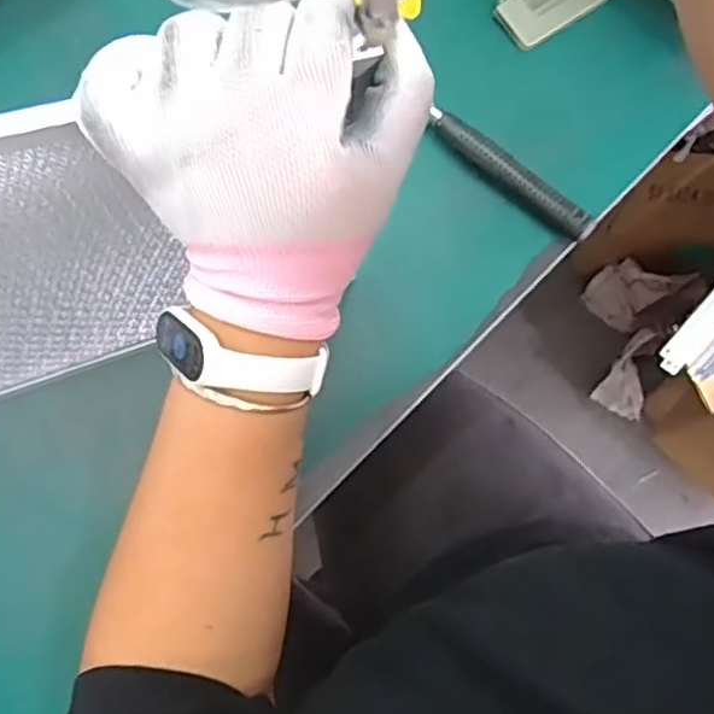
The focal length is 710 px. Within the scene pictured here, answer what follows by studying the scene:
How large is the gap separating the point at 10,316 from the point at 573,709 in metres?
0.388

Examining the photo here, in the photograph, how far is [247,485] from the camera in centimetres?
30.7

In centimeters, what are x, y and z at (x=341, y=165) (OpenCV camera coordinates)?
(-0.6, -6.8, 25.3)

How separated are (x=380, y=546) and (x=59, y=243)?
39.8 centimetres

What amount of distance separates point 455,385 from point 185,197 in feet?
1.616

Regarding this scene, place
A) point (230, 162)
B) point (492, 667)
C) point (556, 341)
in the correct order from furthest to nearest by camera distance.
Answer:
point (556, 341)
point (492, 667)
point (230, 162)

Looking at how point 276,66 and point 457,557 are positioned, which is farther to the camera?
point 457,557

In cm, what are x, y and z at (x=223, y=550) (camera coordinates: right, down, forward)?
(-5.8, 8.4, 30.6)

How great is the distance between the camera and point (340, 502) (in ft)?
2.595

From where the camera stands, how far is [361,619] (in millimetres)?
566

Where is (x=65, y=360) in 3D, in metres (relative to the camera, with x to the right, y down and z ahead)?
(-0.203, 0.002, 0.484)

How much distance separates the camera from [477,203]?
53.8 centimetres

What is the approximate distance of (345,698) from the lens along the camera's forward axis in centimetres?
32.0

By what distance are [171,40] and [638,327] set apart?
1178mm

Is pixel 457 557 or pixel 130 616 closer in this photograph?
pixel 130 616

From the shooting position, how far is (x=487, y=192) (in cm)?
53.2

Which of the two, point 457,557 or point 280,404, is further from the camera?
point 457,557

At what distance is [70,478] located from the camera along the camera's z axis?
2.073 feet

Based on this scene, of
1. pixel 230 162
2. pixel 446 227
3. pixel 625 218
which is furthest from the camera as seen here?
pixel 625 218

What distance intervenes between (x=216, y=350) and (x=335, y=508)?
527 millimetres

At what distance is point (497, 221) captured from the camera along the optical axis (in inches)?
21.12

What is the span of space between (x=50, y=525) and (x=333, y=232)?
48.4 cm

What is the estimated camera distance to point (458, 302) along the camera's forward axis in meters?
0.559
